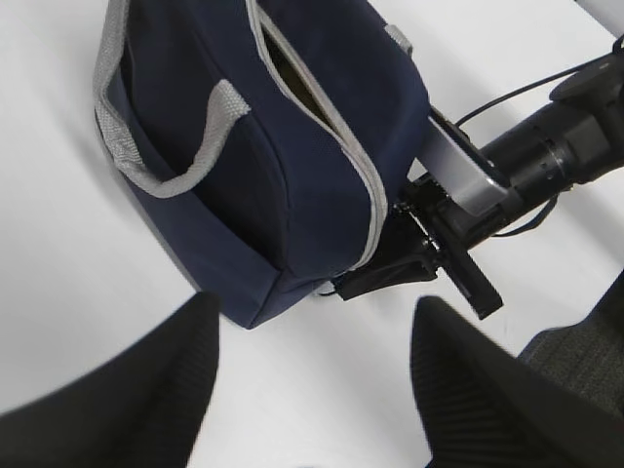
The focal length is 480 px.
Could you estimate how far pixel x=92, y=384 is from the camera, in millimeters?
about 75 mm

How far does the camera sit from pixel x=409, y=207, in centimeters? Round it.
about 29 cm

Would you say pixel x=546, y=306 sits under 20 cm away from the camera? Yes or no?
no

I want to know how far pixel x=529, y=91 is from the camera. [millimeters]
about 525 mm

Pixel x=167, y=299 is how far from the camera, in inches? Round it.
about 14 in

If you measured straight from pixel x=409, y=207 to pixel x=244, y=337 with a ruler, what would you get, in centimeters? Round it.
about 16 cm

